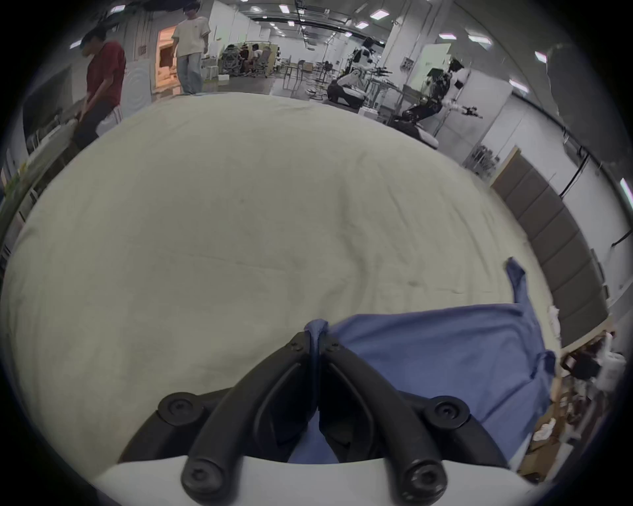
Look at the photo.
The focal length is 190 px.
The scene depth at the point at x=452, y=121 is 202.5cm.
Looking at the point at x=248, y=312 and the point at x=378, y=97, what sits nearer the lens is the point at x=248, y=312.
The camera is separated from the point at x=439, y=255 by 22.5cm.
The point at x=452, y=121 and the point at x=267, y=331 are 371.8cm apart.
Of the point at x=419, y=227 and the point at x=231, y=115, nearest the camera position is the point at x=419, y=227.
The estimated depth of the point at x=267, y=331 from the camera is 12.1cm.
Taking depth into account, the point at x=378, y=97 and the point at x=419, y=227 are 424.2cm apart.
